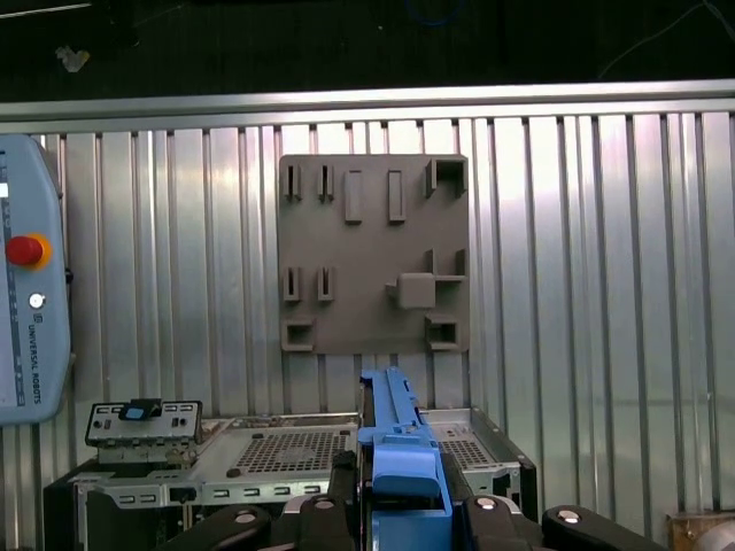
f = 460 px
Which side should I shove the control tablet from, left or right, so it slides out of the frame across the closer side edge? Right.
To reach the control tablet from the image centre, should the gripper move away from or towards the image's right edge? Away from.
